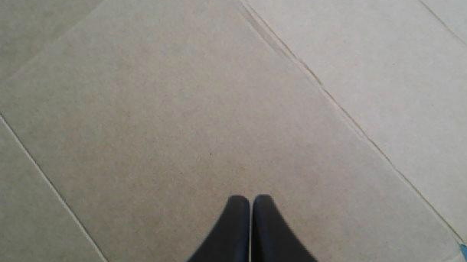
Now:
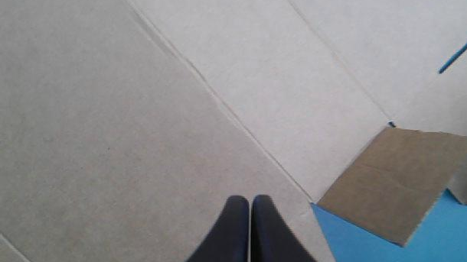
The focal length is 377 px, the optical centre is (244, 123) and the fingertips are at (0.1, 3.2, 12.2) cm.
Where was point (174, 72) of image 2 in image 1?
[285, 74]
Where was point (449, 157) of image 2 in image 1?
out of view
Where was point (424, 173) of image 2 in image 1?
out of view
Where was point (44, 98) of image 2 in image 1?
[149, 97]
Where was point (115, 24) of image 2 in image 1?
[226, 23]
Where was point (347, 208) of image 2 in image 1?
out of view
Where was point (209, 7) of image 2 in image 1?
[325, 6]
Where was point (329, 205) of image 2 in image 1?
out of view
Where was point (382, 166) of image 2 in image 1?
out of view
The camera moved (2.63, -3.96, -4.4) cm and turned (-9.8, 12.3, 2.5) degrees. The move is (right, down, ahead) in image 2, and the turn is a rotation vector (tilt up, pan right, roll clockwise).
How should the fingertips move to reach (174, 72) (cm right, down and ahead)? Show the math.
Match in image 1: (285, 74)
Lens distortion: small
Corrected for the turn = (285, 74) rotated by (9.8, -12.3, -2.5) degrees = (200, 6)
Shift in y = 6 - 72 = -66 px
Pixels from centre = 6 - 123 = -117 px
Depth = (focal length × move down - pixels from centre × move ahead) / shift = (377 × (-3.96) - (-117) × (-4.4)) / (-66) = (-1492.92 - 514.8) / (-66) = -2007.72 / (-66) = 30.4 cm
Right of the camera = (x - centre x) × depth / focal length = (174 - 244) × 30.4 / 377 = -5.6 cm
Down from the camera = (y - centre y) × depth / focal length = (72 - 123) × 30.4 / 377 = -4.1 cm
Offset = (right, down, depth) - fingertips = (-5.6, -4.1, 30.4) - (0.1, 3.2, 12.2) = (-5.7, -7.3, 18.2) cm
Would the fingertips close on that exact spot? no
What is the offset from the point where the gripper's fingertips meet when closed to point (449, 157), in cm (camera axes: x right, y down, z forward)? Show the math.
Match in image 1: out of view, so can't triangulate
Depth by eye ≈ 25.5 cm
Right of the camera ≈ 13.7 cm
Down from the camera ≈ 2.3 cm
Offset = (right, down, depth) - fingertips = (13.7, 2.3, 25.5) - (0.1, 3.2, 12.2) = (13.6, -0.9, 13.3) cm
Would the fingertips close on that exact spot? no
